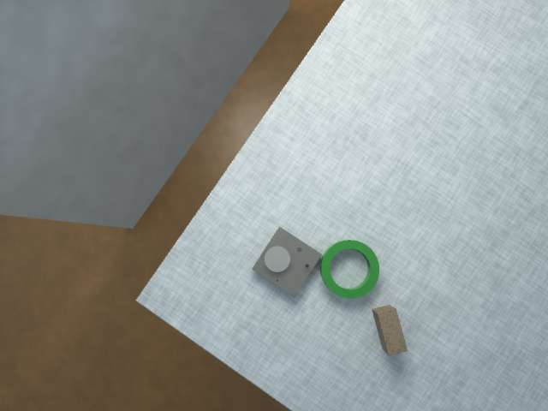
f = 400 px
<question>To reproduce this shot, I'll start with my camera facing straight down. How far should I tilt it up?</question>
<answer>6°</answer>
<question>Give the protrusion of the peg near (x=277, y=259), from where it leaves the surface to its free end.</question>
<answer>7 mm</answer>
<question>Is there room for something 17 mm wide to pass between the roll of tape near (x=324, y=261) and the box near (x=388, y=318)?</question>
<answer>yes</answer>
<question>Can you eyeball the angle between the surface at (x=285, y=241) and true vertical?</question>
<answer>90°</answer>
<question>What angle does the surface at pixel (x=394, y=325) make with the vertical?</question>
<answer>90°</answer>
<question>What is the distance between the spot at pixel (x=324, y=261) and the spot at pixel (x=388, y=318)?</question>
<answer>150 mm</answer>
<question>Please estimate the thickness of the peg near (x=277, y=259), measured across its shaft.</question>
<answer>48 mm</answer>
